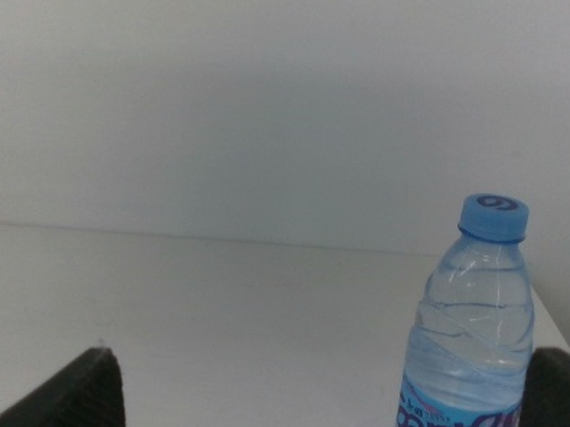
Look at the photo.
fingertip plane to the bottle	18.8 centimetres
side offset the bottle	right 8.4 centimetres
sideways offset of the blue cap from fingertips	right 9.2 centimetres
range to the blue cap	31.2 centimetres
